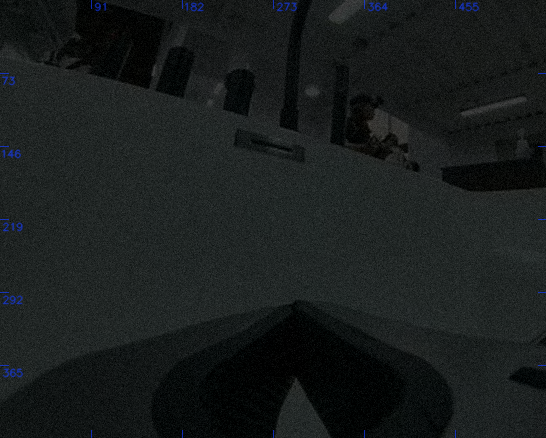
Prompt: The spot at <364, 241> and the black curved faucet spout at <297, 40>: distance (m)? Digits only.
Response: 0.401

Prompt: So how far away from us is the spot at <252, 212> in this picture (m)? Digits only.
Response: 0.345

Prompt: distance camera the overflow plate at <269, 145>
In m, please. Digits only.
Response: 0.349

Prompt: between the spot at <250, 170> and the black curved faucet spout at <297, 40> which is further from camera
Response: black curved faucet spout at <297, 40>

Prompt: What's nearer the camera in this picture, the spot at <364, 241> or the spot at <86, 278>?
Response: spot at <86, 278>

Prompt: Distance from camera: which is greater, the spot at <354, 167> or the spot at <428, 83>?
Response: spot at <428, 83>

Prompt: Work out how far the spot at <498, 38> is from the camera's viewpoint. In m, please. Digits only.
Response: 1.904

